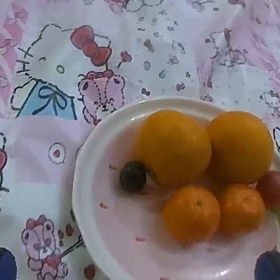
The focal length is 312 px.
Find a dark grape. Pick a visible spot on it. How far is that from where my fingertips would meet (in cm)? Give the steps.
Where the fingertips would meet: at (133, 248), depth: about 13.1 cm
Dark grape: at (132, 175), depth: about 24.0 cm
Forward = object depth - fingertip depth = 24.0 - 13.1 = 10.9 cm
Right of the fingertips: about -0.1 cm
Down from the fingertips: about -2.8 cm
Distance = sqrt(forward^2 + right^2 + down^2) = sqrt(10.9^2 + (-0.1)^2 + (-2.8)^2) = 11.3 cm
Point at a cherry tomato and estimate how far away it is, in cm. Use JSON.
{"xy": [273, 189], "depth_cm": 24.7}
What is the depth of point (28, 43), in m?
0.29
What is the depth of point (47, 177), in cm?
22.6
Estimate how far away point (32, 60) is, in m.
0.28
